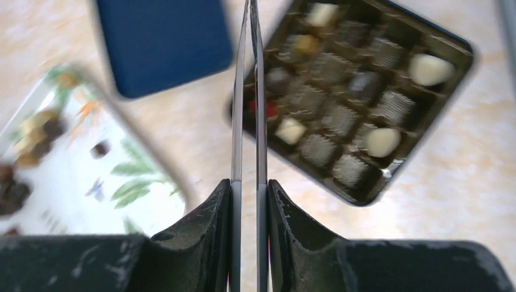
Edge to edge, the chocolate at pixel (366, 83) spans 3 cm.
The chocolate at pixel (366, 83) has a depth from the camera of 28 cm.
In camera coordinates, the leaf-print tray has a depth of 38 cm.
